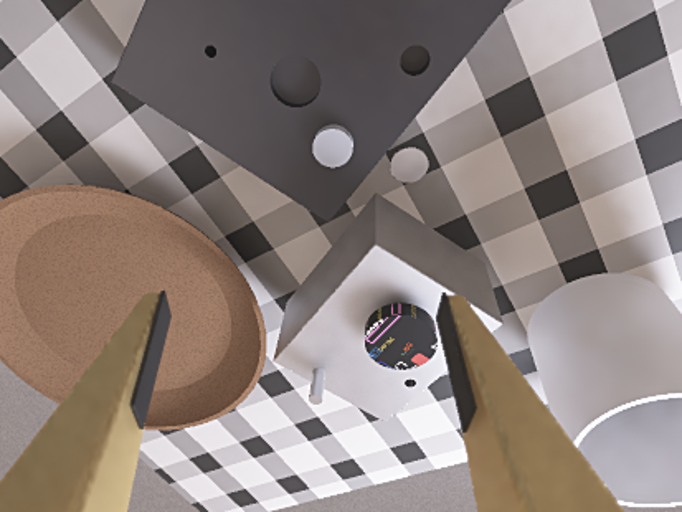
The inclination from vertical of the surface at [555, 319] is 1°.
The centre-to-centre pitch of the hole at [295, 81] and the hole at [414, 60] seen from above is 59 millimeters.
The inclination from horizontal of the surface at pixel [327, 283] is 90°.
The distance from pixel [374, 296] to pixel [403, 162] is 81 millimeters.
